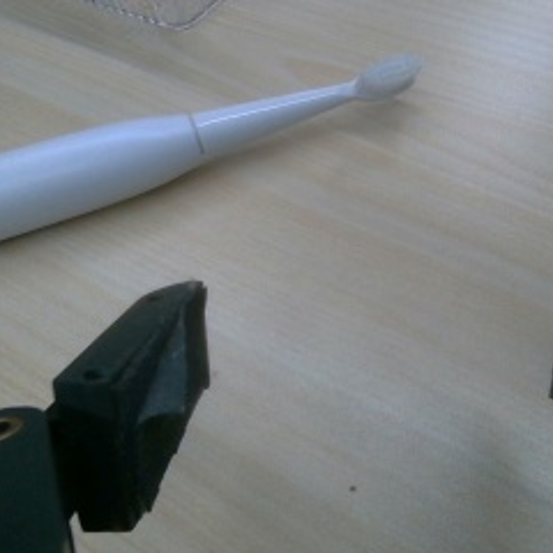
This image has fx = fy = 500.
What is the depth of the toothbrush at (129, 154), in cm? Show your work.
Physical span ≈ 2.2 cm
Edges: (119, 123), (141, 192)
Apparent span = √((141 − 119)² + (192 − 123)²) = 72 px
Depth = focal length × physical span / apparent span = 500 × 2.2 / 72 = 15.3 cm
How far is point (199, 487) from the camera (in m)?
0.121
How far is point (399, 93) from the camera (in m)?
0.186
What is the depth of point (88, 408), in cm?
6.3
